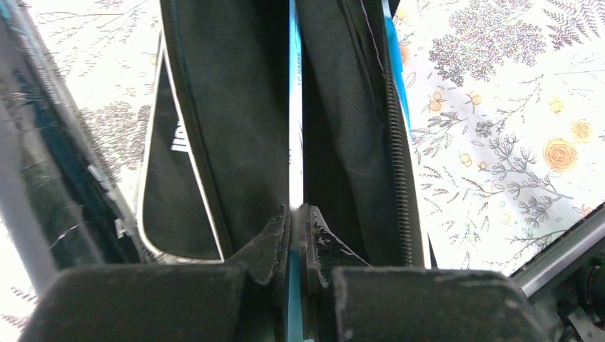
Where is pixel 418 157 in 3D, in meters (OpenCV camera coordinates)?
(0.112, -0.016, 0.299)

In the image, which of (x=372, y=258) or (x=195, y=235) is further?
(x=195, y=235)

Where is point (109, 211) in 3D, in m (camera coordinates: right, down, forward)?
(-0.140, 0.027, 0.219)

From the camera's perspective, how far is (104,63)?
0.28 m

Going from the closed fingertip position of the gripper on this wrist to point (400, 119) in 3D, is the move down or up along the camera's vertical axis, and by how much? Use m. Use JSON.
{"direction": "up", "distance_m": 0.043}

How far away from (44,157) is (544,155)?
443mm

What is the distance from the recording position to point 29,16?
0.28 metres

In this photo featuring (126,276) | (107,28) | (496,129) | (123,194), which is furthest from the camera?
(496,129)

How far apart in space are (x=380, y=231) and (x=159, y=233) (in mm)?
171

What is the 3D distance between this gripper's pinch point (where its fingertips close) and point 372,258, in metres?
0.04

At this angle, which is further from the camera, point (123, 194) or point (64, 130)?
point (123, 194)

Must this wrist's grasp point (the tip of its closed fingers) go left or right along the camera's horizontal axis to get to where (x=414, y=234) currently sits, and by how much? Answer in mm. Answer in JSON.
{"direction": "right", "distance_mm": 51}

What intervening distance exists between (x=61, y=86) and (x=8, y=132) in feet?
0.27

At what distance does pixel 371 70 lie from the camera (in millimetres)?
143

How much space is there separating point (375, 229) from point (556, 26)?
14.93 inches

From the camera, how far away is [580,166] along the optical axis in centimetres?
31.8

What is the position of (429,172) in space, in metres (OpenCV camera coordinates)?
(0.122, -0.002, 0.297)

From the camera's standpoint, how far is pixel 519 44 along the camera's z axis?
338 millimetres

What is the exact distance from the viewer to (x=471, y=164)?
30.4 centimetres

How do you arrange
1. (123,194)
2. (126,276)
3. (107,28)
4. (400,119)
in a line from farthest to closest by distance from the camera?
(107,28) > (123,194) > (400,119) > (126,276)

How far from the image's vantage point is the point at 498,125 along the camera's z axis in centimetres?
31.5

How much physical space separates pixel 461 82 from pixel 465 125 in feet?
0.15

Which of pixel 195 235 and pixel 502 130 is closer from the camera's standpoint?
pixel 195 235

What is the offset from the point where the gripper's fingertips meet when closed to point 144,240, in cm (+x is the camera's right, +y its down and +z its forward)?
(-12.0, 3.2, 8.3)

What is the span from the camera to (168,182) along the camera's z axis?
0.24 metres

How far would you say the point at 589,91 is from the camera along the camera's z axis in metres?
0.34

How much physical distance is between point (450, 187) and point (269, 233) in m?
0.25
